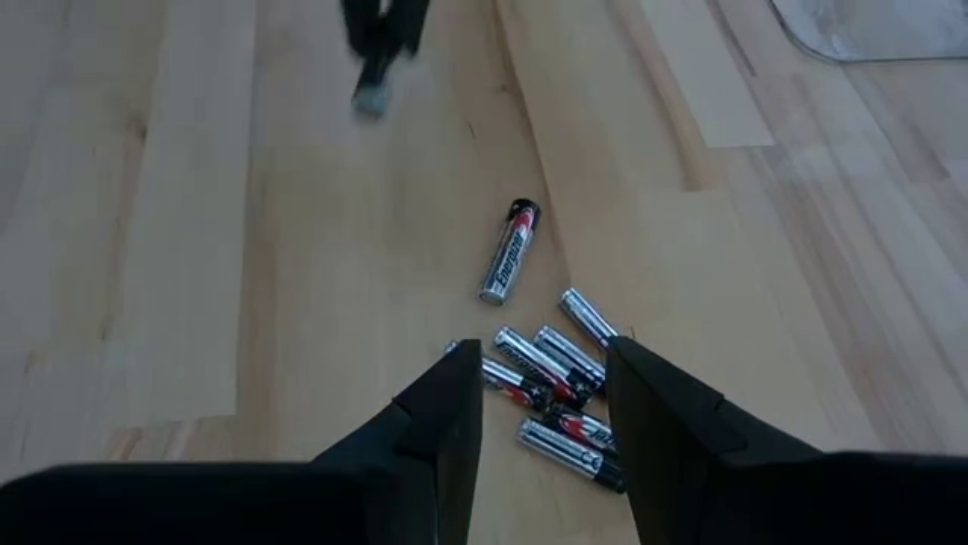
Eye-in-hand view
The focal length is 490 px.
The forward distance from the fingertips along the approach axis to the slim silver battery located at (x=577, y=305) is 3.6in.
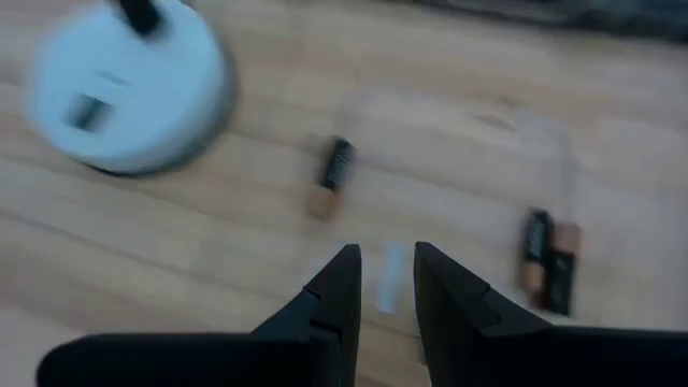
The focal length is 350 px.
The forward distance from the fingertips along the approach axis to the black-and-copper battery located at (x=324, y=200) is 3.9in.
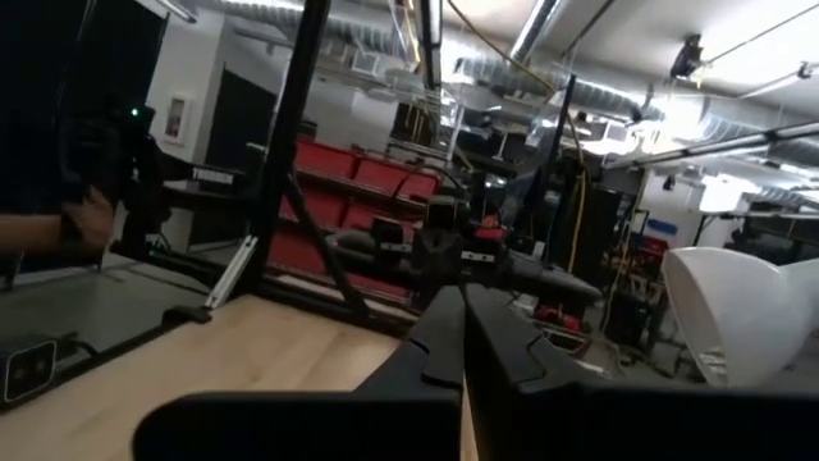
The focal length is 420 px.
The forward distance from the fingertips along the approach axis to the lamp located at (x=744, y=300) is 7.5in.
